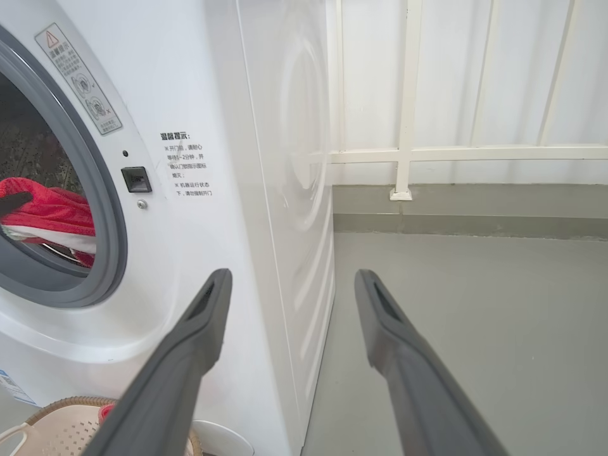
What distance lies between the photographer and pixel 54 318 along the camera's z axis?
0.397m

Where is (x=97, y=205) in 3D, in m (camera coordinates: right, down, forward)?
(-0.194, -0.021, 0.279)

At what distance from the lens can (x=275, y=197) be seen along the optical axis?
0.308m

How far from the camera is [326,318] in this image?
0.690 meters

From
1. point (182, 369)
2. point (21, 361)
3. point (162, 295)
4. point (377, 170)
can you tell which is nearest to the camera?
point (182, 369)

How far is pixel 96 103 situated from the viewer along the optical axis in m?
0.236

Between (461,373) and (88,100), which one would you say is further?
(461,373)

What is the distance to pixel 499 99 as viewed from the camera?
1.104 metres

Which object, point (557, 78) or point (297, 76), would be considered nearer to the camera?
point (297, 76)

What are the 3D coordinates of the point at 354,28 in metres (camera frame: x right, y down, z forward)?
(0.164, -0.667, 1.101)

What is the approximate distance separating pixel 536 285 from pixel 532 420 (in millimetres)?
410

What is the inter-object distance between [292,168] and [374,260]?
2.159 feet

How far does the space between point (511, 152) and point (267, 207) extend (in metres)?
1.090

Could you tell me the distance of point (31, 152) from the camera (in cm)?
58.5

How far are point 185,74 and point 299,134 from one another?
0.217 meters

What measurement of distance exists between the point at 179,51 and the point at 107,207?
166mm

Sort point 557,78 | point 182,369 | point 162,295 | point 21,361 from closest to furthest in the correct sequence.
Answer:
point 182,369
point 162,295
point 21,361
point 557,78

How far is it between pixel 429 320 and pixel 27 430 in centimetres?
78.8

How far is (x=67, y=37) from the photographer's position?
0.709 ft

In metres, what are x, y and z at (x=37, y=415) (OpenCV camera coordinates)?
(-0.400, 0.281, 0.406)

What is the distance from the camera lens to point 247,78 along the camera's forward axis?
0.767 feet

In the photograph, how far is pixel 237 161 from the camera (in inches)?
8.89
